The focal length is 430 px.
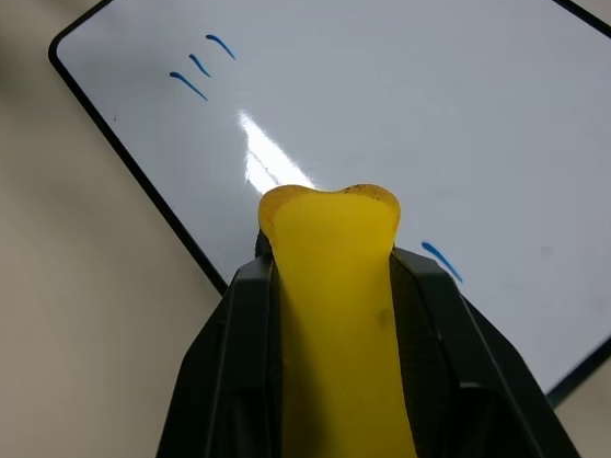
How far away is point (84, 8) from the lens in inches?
8.85

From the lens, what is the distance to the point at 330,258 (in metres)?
0.096

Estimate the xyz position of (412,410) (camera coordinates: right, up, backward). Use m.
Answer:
(0.020, -0.034, -0.081)

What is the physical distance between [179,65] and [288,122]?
65 millimetres

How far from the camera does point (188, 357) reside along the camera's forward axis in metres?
0.067

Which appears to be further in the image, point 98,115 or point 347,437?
point 98,115

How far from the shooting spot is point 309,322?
0.090 m

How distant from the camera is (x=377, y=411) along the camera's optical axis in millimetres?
85

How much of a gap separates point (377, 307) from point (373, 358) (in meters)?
0.011

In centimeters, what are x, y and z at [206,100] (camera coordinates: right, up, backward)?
(-4.7, 6.1, -20.4)

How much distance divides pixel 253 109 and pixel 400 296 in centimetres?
13.8

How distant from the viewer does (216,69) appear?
208mm

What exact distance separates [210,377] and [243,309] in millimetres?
14

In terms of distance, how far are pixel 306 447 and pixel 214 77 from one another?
0.175 m

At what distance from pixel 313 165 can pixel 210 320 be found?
0.412 ft

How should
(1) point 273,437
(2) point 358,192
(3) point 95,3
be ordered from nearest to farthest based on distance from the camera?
(1) point 273,437 → (2) point 358,192 → (3) point 95,3

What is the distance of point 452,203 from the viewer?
18.0cm

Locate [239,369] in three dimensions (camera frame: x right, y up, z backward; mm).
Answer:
(-10, -20, -62)

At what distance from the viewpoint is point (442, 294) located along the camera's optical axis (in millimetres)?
77

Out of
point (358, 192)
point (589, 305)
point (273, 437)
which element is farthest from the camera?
point (589, 305)

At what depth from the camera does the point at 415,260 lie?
3.70 inches

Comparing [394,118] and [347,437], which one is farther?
[394,118]

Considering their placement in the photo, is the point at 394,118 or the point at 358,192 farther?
the point at 394,118
